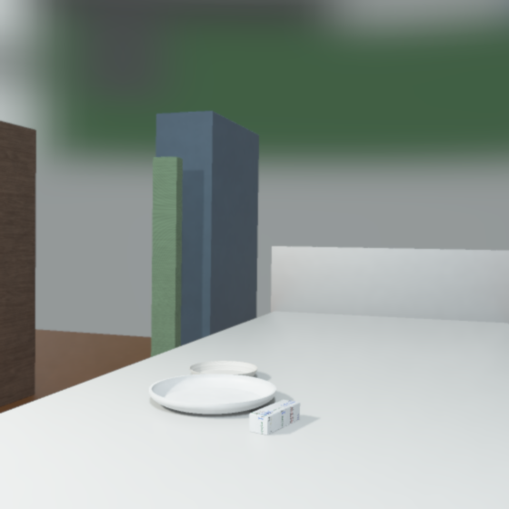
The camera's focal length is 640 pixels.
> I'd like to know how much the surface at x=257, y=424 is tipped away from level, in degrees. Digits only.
90
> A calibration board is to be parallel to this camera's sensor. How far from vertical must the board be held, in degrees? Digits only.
1
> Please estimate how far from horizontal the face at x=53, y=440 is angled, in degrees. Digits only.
0
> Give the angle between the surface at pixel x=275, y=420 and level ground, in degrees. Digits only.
90
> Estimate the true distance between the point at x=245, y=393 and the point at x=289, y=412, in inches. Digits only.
5.5
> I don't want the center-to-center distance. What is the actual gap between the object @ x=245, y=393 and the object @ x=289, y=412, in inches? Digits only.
1.0
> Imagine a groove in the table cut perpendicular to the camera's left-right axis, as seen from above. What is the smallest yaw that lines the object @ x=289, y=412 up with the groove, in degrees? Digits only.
32
